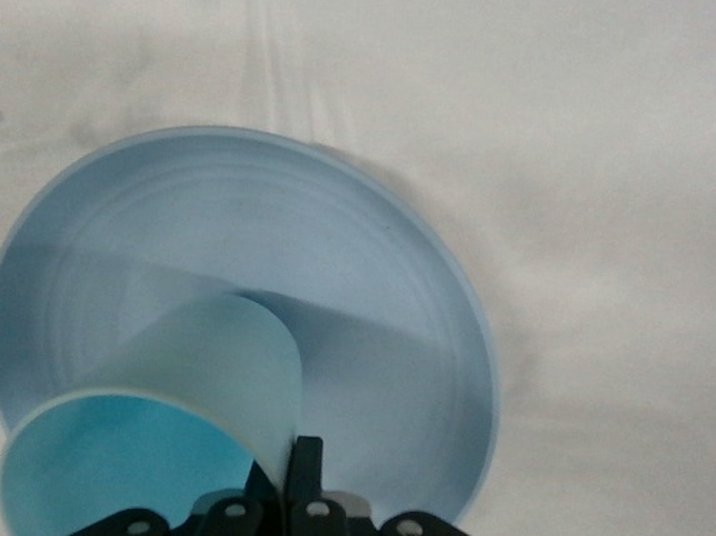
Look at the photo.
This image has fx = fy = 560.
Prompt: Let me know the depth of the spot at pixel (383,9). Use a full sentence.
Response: The image puts the spot at pixel (383,9) at a depth of 0.181 m.

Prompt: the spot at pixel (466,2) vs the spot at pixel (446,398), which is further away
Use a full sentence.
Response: Comparing how far the spot at pixel (466,2) and the spot at pixel (446,398) are from the camera, the farther is the spot at pixel (446,398).

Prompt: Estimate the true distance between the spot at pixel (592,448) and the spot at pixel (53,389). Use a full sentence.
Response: The 3D distance between the spot at pixel (592,448) and the spot at pixel (53,389) comes to 0.219 m.

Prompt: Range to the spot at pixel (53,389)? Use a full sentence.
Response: The spot at pixel (53,389) sits 0.222 m from the camera.

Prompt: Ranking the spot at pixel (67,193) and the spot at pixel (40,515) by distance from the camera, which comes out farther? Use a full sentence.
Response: Looking at the spot at pixel (67,193) and the spot at pixel (40,515), the one further back is the spot at pixel (67,193).

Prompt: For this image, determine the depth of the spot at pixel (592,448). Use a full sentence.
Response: The camera is separated from the spot at pixel (592,448) by 0.219 m.

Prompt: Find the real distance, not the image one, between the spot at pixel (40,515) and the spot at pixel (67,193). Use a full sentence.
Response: Measured in 3D, the distance from the spot at pixel (40,515) to the spot at pixel (67,193) is 0.111 m.

